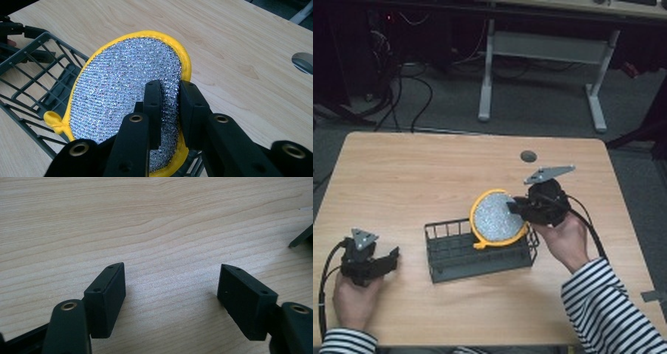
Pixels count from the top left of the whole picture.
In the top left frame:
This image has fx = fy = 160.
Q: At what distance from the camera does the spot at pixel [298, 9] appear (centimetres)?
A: 130.5 centimetres.
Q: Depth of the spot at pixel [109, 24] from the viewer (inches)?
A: 13.9 inches.
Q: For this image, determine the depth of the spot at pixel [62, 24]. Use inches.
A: 14.1 inches.
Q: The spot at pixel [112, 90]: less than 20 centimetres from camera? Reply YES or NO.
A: YES.
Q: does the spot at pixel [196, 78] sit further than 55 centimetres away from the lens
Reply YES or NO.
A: NO.
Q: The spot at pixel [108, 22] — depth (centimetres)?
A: 35.4 centimetres.
